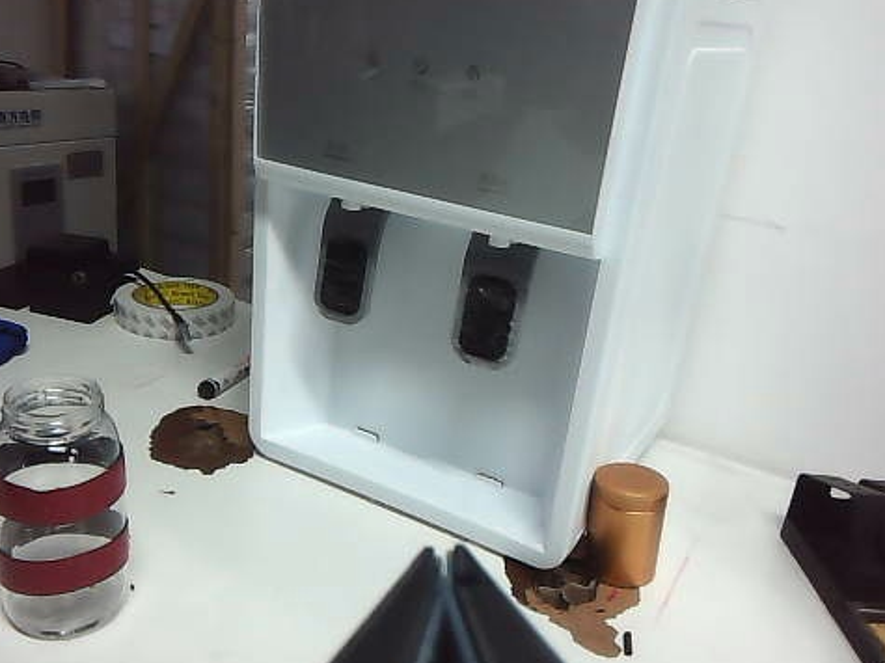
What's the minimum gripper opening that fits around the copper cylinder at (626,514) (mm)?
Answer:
43mm
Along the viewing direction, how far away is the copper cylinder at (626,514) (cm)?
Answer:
51.8cm
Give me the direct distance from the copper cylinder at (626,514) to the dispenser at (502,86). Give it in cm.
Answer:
26.4cm
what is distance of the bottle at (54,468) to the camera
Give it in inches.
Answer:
15.9in
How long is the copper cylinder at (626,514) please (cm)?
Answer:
7.8cm
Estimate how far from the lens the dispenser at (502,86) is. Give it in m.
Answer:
0.437m
